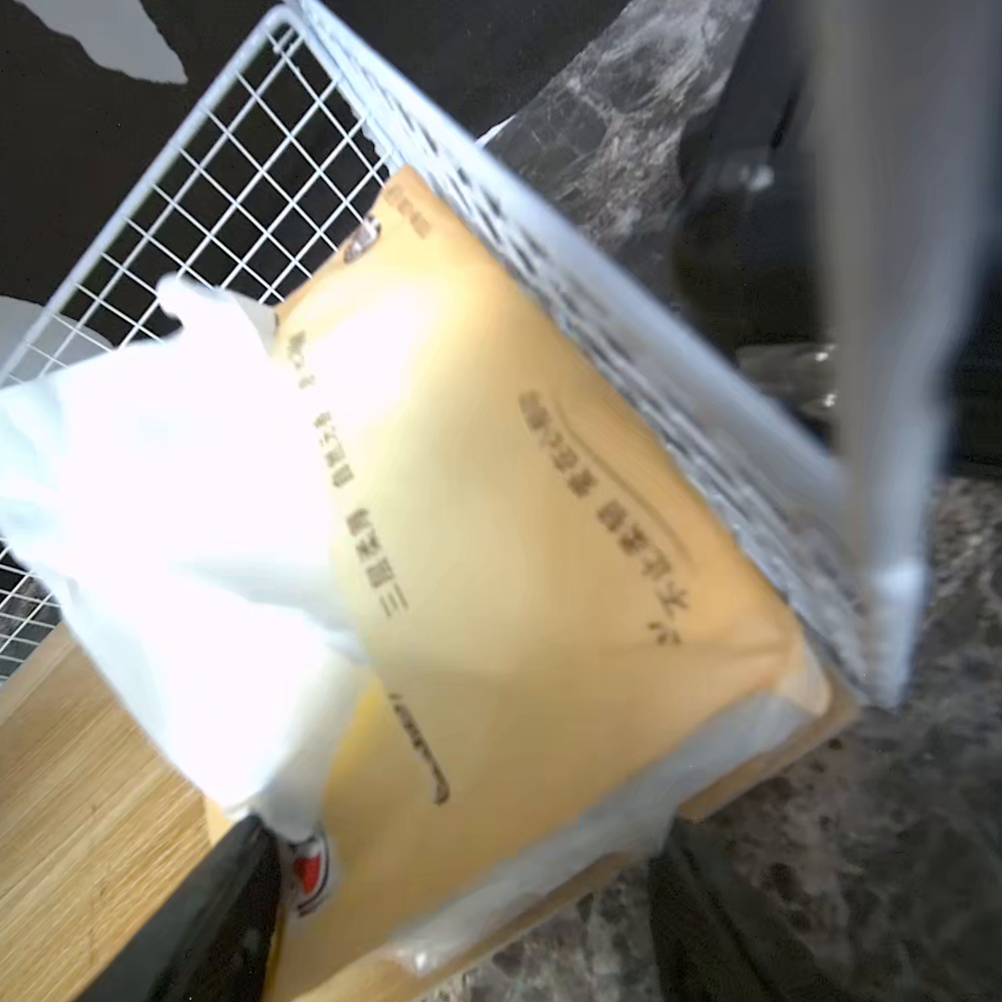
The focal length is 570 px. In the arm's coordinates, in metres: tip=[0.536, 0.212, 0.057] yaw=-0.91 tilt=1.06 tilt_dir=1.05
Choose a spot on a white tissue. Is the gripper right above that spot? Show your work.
White tissue: at (180, 520)
Where the gripper would land: (459, 838)
Offset right in the picture ≈ -0.031 m
Offset up in the picture ≈ 0.047 m
Picture right, in the arm's axes = (cos(yaw), sin(yaw)) = (cos(-0.91), sin(-0.91)) = (0.614, -0.790)
Picture up, in the arm's axes = (-sin(yaw), cos(yaw)) = (0.790, 0.614)
Move = offset right × picture right + offset up × picture up = -0.031 × (0.614, -0.790) + 0.047 × (0.790, 0.614) = (0.018, 0.053) m
Goal = tip + move = (0.536, 0.212) + (0.018, 0.053) = (0.554, 0.265) m
Distance to move = √(0.018² + 0.053²) = 0.056 m
Lined up (within 0.02 m)? 0.056 ≥ 0.02, so no
